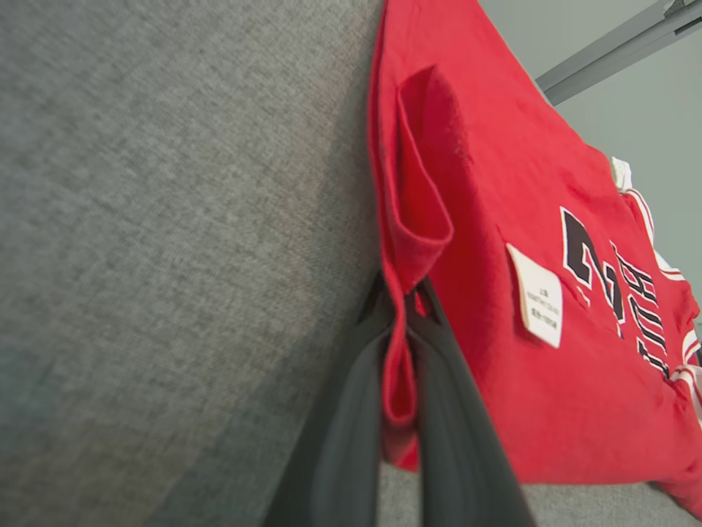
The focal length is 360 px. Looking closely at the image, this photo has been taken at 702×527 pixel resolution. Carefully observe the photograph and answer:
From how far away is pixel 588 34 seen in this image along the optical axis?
0.489 metres

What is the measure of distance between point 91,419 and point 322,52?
0.111 metres

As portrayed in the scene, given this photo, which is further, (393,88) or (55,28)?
(393,88)

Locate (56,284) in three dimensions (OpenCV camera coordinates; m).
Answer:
(-0.049, 0.003, 0.064)

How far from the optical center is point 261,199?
0.290 ft

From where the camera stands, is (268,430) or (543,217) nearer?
(268,430)

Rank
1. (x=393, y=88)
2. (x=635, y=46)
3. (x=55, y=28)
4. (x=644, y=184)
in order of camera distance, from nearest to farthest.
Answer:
(x=55, y=28), (x=393, y=88), (x=635, y=46), (x=644, y=184)

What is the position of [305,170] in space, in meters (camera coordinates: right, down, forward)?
(-0.012, -0.025, 0.098)

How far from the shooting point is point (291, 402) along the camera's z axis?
0.269 ft

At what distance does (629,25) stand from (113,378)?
0.703m

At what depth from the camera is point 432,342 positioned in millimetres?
77

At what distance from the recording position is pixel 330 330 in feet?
0.300

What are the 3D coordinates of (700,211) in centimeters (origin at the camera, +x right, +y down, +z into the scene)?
(73.8, -10.8, 66.4)

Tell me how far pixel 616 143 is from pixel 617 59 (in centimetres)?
16.3

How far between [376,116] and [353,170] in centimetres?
2.2

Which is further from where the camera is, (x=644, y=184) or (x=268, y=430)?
(x=644, y=184)

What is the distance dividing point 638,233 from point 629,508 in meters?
0.206

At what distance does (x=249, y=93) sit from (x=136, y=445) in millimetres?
81

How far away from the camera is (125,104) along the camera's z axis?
7.6 cm

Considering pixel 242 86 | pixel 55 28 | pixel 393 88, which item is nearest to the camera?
pixel 55 28

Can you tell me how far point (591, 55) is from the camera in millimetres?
512

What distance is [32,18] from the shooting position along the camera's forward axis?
0.069 meters

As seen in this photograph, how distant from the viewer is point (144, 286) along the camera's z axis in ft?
0.233
